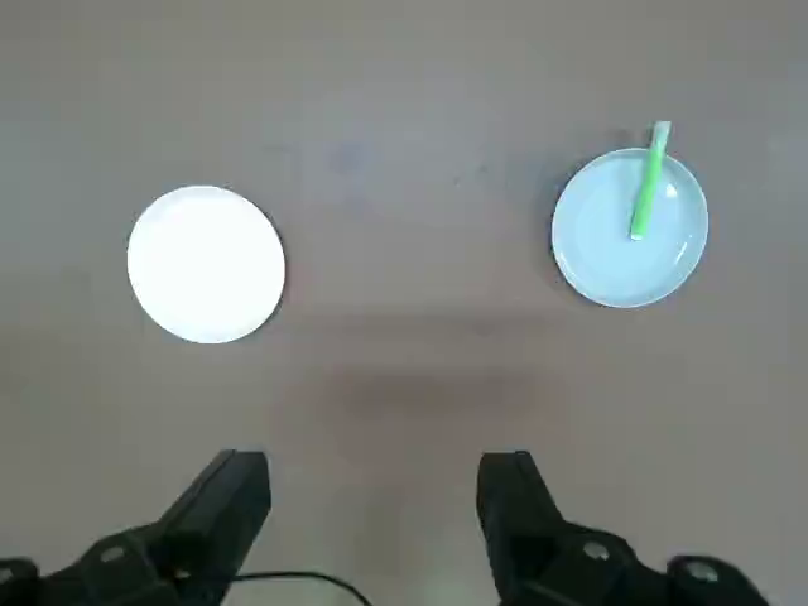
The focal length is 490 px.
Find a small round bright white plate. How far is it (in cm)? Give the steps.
Position in the image: (206, 264)
Edge pixels: (128, 264), (285, 264)
Apparent size = 285 - 128 = 157 px
True size: about 19.0 cm
Depth = focal length * true size / apparent size = 490 * 19.0 / 157 = 59.3 cm
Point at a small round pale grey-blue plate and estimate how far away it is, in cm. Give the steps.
Position in the image: (606, 272)
Edge pixels: (559, 269), (699, 186)
Apparent size = sqrt((699 - 559)^2 + (269 - 186)^2) = 163 px
True size: about 18.7 cm
Depth = focal length * true size / apparent size = 490 * 18.7 / 163 = 56.2 cm
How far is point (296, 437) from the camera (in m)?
0.621
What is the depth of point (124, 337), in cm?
60.0
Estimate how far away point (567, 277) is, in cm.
57.7
